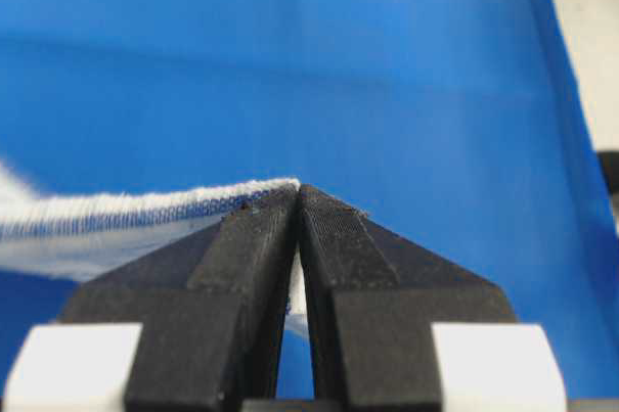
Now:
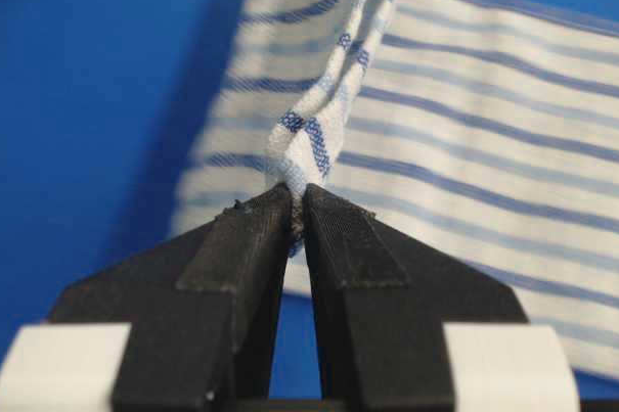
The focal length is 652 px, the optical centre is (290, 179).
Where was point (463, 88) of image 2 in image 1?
out of view
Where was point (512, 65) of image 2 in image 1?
out of view
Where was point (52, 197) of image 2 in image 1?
out of view
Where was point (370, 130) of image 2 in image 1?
out of view
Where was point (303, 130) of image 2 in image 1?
out of view
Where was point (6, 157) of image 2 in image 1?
out of view
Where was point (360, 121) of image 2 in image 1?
out of view
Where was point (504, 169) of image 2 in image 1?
out of view
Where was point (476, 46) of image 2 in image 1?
out of view
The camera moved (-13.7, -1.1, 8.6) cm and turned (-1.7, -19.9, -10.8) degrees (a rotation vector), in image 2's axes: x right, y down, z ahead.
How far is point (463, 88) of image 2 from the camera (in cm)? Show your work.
Match in image 1: out of view, so can't triangulate
Depth by eye ≈ 24.4 cm
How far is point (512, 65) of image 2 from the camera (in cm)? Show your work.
Match in image 1: out of view, so can't triangulate
Depth by eye ≈ 24.8 cm
